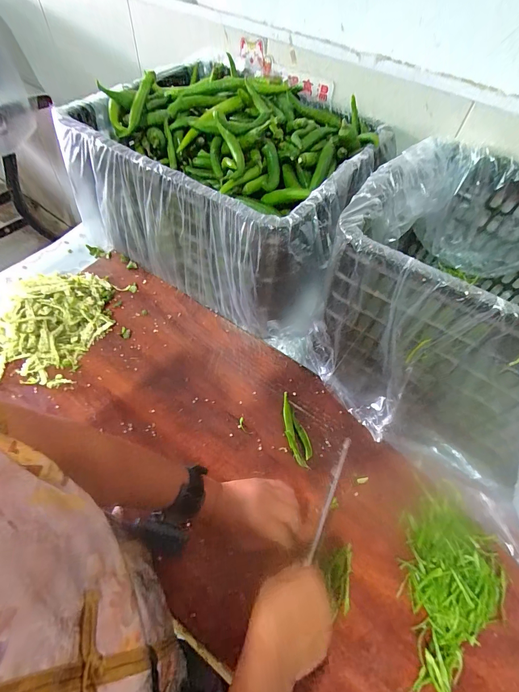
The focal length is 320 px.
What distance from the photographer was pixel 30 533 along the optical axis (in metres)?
0.205

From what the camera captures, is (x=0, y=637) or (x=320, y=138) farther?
(x=320, y=138)

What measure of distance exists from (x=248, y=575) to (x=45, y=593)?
0.287m

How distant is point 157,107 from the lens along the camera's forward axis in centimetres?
54.4

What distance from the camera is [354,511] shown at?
0.462 metres

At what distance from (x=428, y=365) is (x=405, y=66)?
48.3 centimetres

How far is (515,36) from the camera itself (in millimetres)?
439

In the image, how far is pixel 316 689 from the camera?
374mm

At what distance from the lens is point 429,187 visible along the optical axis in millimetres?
493

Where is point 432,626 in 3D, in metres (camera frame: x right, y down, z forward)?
(0.214, 0.346, 0.397)

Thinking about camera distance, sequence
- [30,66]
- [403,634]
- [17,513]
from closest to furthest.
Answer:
[17,513] < [403,634] < [30,66]

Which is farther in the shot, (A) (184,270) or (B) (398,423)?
(A) (184,270)

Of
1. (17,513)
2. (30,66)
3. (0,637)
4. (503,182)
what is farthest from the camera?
(30,66)

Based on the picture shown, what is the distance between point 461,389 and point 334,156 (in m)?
0.399

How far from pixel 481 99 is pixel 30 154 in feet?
4.904

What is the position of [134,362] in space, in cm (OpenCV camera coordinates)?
(-22.1, 3.0, 57.0)

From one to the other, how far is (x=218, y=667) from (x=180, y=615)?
6.8 cm

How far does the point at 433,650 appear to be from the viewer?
0.387 m

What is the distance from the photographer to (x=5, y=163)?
113.7cm

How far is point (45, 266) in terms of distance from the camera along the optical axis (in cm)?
67.5

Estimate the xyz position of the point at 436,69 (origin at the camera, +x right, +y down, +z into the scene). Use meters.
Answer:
(0.278, -0.436, 0.507)

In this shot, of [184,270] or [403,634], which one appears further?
[184,270]

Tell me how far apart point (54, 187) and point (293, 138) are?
132.3 centimetres
